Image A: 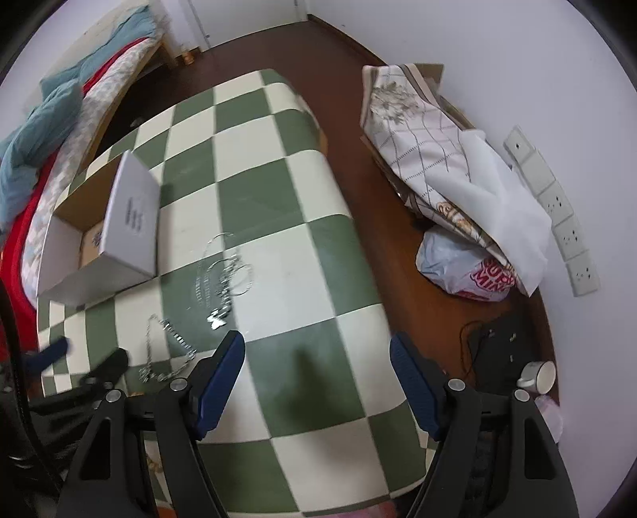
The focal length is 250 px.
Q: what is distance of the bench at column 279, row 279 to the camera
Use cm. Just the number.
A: 19.2
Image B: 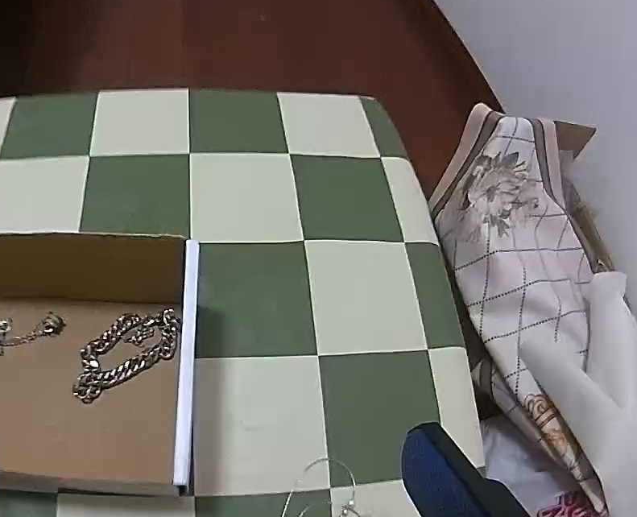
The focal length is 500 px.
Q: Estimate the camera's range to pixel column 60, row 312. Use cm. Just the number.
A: 27.0
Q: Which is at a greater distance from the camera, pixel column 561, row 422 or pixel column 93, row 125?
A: pixel column 561, row 422
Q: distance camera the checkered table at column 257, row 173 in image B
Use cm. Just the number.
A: 36.2
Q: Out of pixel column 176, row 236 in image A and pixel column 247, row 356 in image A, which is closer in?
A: pixel column 247, row 356 in image A
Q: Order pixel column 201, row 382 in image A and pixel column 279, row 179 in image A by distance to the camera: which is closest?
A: pixel column 201, row 382 in image A
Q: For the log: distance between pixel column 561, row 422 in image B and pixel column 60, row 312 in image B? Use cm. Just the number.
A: 58.7
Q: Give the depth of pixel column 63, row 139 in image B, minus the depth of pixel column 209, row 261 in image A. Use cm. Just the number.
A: 13.9
